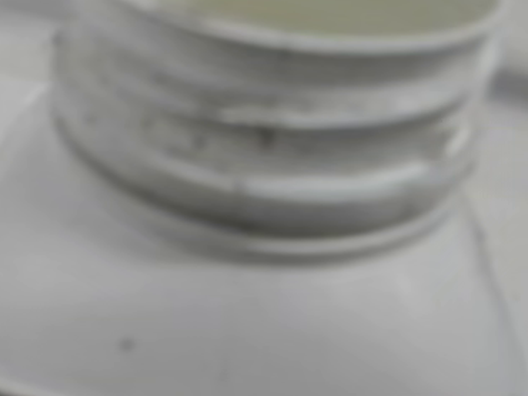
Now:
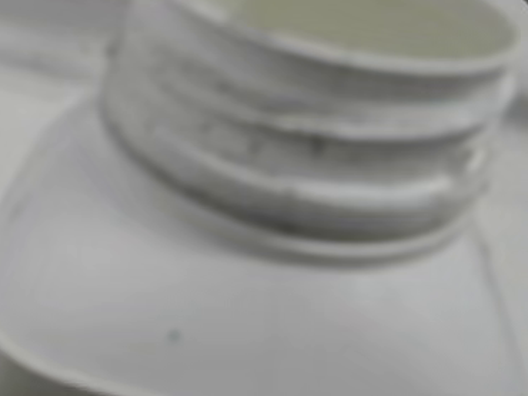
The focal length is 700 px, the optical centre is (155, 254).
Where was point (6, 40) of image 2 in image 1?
[7, 23]
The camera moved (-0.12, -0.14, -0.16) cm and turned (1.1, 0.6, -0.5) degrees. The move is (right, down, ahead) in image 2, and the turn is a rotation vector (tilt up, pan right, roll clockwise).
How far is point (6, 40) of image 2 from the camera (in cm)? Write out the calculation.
Same point in image 1: (7, 23)
Lens distortion: small
Without the rotation = (7, 23) rotated by (-1.1, -0.6, 0.5) degrees = (2, 36)
Parallax in x = 2 - 6 = -4 px, too small to triangulate
Depth ≈ 32.6 cm
